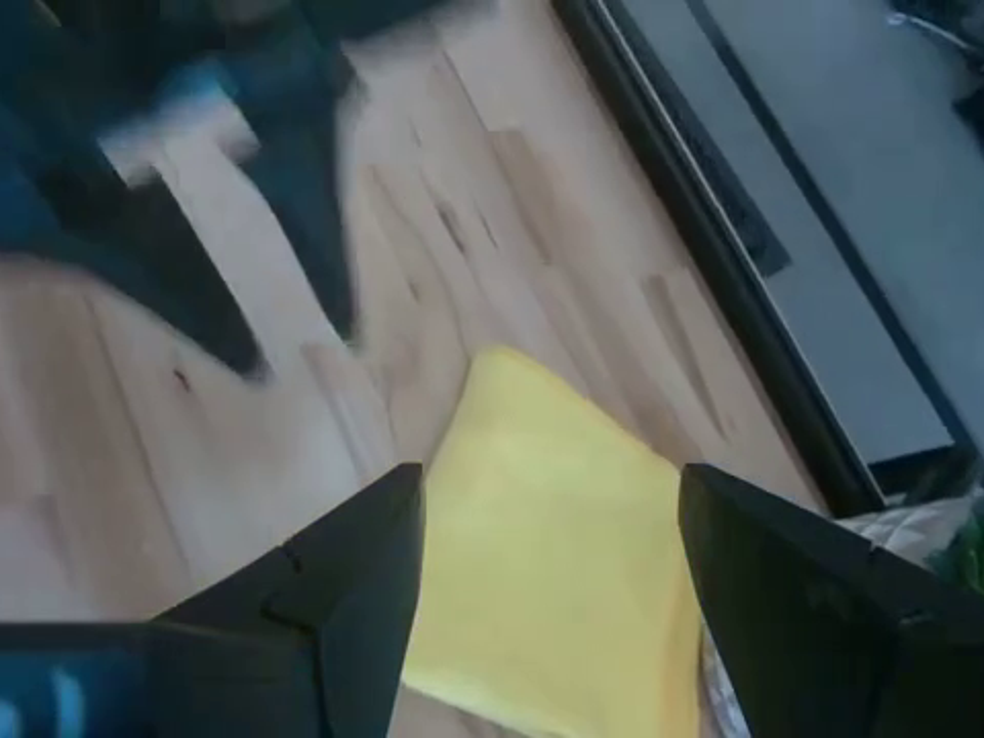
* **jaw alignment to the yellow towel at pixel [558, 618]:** 19 mm right and 146 mm down
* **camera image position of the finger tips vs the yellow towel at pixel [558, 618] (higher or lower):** higher
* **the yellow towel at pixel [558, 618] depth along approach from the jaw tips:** 138 mm
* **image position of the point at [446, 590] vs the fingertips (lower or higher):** lower
